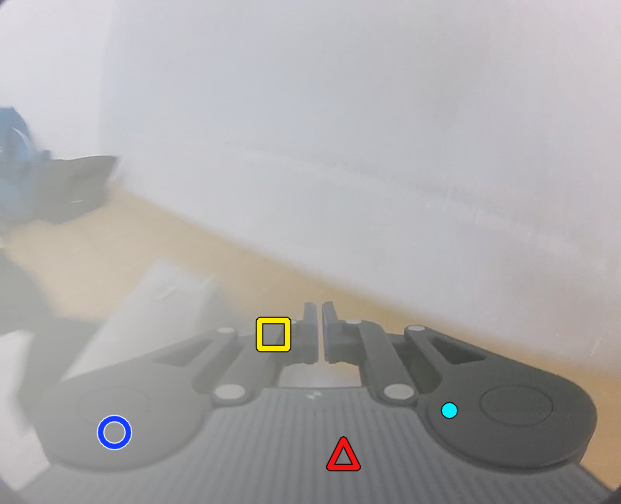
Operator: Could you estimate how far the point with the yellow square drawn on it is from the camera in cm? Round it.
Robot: Approximately 9 centimetres
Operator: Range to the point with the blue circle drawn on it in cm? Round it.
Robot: Approximately 4 centimetres
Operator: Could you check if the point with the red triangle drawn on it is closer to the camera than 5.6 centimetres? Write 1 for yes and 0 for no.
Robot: 1
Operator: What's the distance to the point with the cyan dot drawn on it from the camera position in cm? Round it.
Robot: Approximately 5 centimetres
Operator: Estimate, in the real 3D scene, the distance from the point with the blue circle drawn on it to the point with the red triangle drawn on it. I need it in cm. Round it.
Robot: Approximately 5 centimetres
